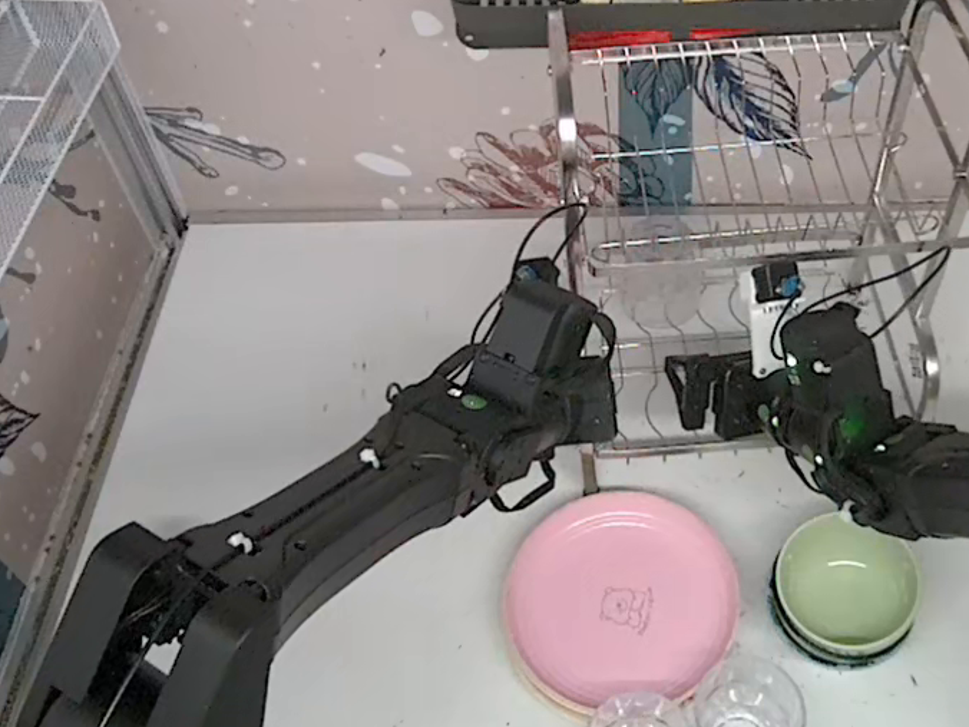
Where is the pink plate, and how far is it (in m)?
(615, 592), 0.908 m
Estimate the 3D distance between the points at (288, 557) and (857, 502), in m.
0.396
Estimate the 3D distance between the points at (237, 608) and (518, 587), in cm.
47.9
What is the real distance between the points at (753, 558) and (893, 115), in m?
0.429
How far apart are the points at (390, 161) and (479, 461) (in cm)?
68.0
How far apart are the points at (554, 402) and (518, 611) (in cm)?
24.8
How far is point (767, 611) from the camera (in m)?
0.868
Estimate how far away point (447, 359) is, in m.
0.705
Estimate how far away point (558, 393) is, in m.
0.767
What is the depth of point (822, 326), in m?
0.770
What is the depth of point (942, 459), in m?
0.681
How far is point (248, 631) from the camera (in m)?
0.448
